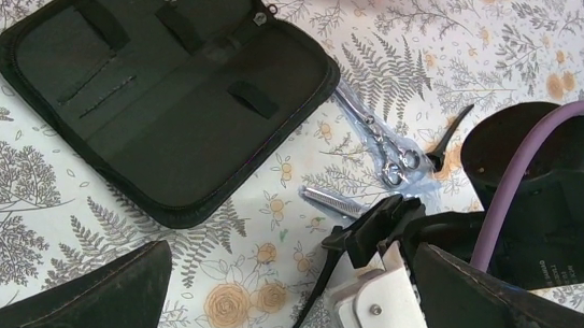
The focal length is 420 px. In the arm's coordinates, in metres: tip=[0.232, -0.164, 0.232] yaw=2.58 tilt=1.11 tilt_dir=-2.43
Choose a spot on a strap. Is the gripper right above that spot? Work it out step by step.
Strap: pixel (101, 19)
Going straight down, the gripper lands at: (159, 258)
Gap right in the image ≈ -0.056 m
Gap up in the image ≈ 0.176 m
Image right, in the arm's axes = (cos(yaw), sin(yaw)) = (cos(2.58), sin(2.58)) = (-0.846, 0.533)
Image up, in the arm's axes = (-sin(yaw), cos(yaw)) = (-0.533, -0.846)
Move = gap right × image right + gap up × image up = -0.056 × (-0.846, 0.533) + 0.176 × (-0.533, -0.846) = (-0.046, -0.179) m
Target = tip + move = (0.232, -0.164) + (-0.046, -0.179) = (0.186, -0.343) m
Length of the move = √((-0.046)² + (-0.179)²) = 0.185 m
Lined up (within 0.02 m)? 0.185 ≥ 0.02, so no
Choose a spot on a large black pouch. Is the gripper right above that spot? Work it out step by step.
Large black pouch: pixel (160, 66)
Going straight down, the gripper lands at: (159, 258)
Gap right in the image ≈ -0.009 m
Gap up in the image ≈ 0.154 m
Image right, in the arm's axes = (cos(yaw), sin(yaw)) = (cos(2.58), sin(2.58)) = (-0.846, 0.533)
Image up, in the arm's axes = (-sin(yaw), cos(yaw)) = (-0.533, -0.846)
Move = gap right × image right + gap up × image up = -0.009 × (-0.846, 0.533) + 0.154 × (-0.533, -0.846) = (-0.074, -0.135) m
Target = tip + move = (0.232, -0.164) + (-0.074, -0.135) = (0.158, -0.299) m
Length of the move = √((-0.074)² + (-0.135)²) = 0.154 m
Lined up (within 0.02 m)? 0.154 ≥ 0.02, so no
